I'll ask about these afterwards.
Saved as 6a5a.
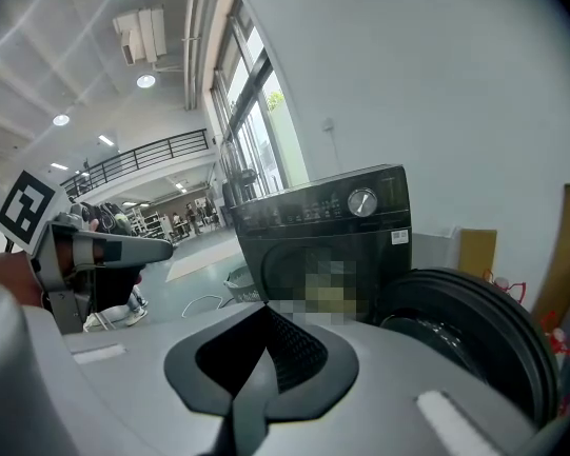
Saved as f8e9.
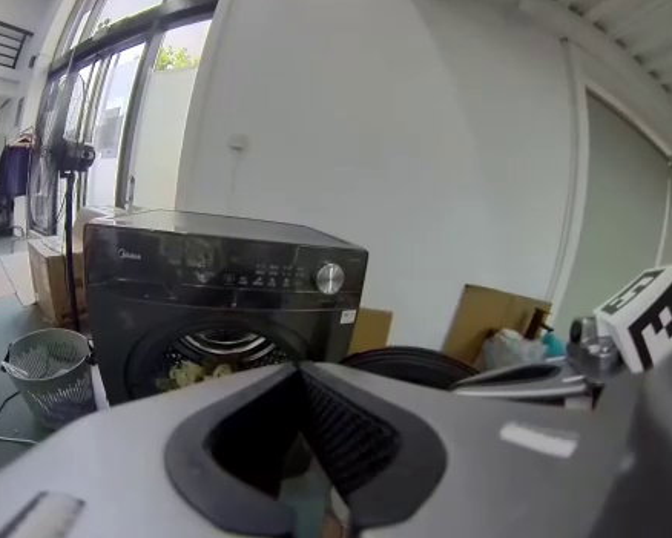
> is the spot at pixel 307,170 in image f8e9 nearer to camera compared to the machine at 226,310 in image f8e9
no
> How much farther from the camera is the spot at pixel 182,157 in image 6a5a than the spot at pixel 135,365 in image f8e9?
332.8 centimeters
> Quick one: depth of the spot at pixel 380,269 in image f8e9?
117.6 centimeters
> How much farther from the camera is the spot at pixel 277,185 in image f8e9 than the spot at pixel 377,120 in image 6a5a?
33.5 centimeters
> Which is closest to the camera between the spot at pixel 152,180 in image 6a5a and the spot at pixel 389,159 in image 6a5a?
the spot at pixel 389,159 in image 6a5a
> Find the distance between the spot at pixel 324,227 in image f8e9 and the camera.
114.3 centimeters
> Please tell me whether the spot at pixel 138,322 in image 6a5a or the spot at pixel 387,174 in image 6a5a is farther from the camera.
the spot at pixel 138,322 in image 6a5a
